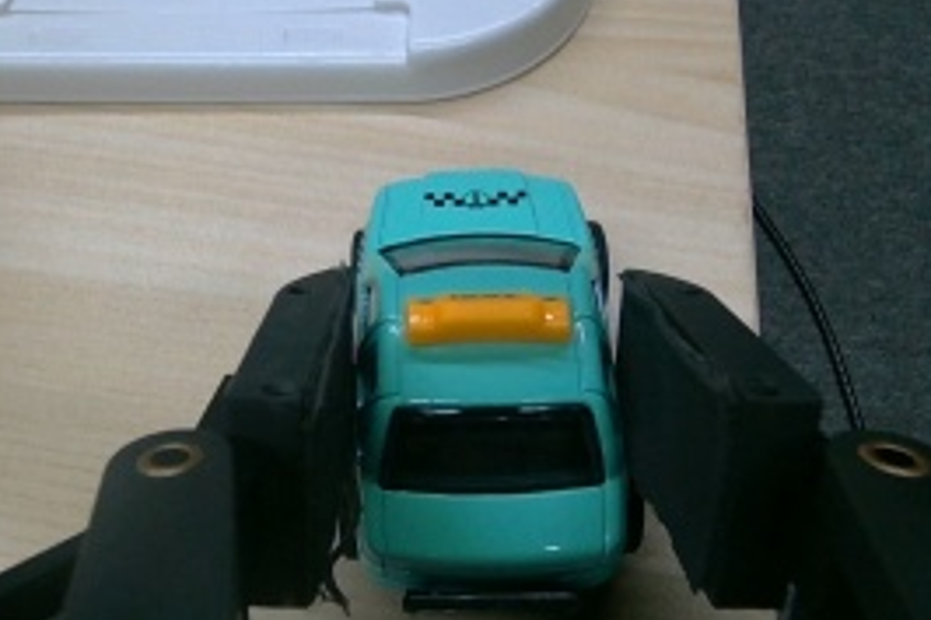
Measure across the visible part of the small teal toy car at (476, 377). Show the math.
Actual span ≈ 5.5 cm
Opposite edges: (461, 174), (494, 596)
Span in the image = √((494 − 461)² + (596 − 174)²) = 423 px
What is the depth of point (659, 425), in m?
0.082
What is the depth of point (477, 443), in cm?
8.6
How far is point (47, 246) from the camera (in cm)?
14.2
